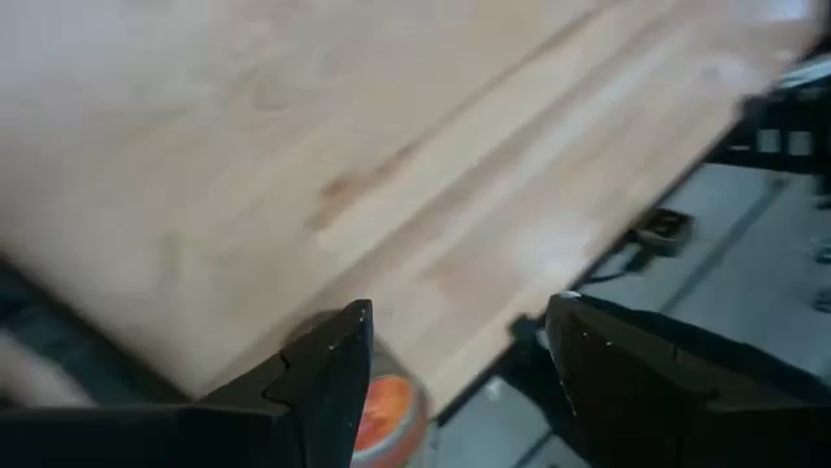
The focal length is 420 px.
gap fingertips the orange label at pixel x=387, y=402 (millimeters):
176
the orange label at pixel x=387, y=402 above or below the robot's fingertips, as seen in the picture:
below
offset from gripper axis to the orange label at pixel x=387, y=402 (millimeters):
30 left, 130 down
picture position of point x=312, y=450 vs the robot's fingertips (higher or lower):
lower
